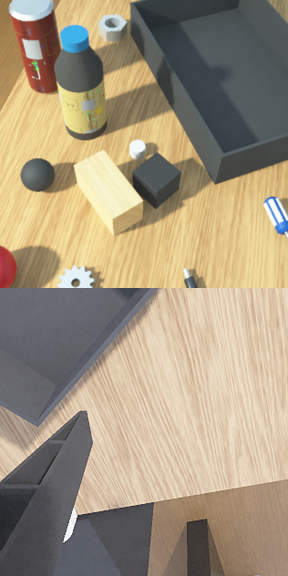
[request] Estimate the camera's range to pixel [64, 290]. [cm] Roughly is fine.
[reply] 28
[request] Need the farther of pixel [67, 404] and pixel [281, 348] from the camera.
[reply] pixel [67, 404]
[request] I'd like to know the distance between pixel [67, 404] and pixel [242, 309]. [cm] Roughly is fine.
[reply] 19
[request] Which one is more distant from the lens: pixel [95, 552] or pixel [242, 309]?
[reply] pixel [95, 552]
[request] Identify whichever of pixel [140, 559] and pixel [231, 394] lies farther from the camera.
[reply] pixel [140, 559]
